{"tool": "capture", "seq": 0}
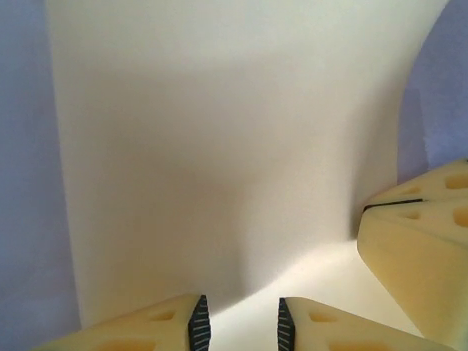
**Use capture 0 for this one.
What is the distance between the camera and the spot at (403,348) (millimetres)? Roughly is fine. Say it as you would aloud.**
Sixty-six millimetres.

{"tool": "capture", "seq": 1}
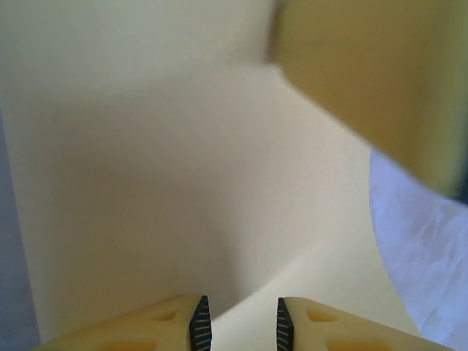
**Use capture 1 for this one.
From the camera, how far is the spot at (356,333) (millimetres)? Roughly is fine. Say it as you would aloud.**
Seventy-one millimetres.

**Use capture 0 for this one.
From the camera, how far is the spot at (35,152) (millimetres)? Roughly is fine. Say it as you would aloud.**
Sixty-nine millimetres.

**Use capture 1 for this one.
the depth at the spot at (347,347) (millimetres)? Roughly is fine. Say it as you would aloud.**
Seventy-one millimetres.

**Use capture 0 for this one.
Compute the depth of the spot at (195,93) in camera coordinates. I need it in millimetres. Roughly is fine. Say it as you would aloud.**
Eighty-two millimetres.

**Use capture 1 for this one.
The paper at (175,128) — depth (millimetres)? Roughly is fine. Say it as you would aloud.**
Eighty-three millimetres.

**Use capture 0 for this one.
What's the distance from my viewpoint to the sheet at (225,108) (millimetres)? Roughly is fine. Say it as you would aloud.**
Eighty-six millimetres.

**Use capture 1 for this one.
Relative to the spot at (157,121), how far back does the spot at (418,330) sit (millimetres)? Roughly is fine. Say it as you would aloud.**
Seventy-four millimetres.

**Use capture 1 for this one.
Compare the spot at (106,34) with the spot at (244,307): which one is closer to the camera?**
The spot at (106,34).

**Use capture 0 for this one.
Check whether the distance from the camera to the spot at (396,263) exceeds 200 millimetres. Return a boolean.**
False

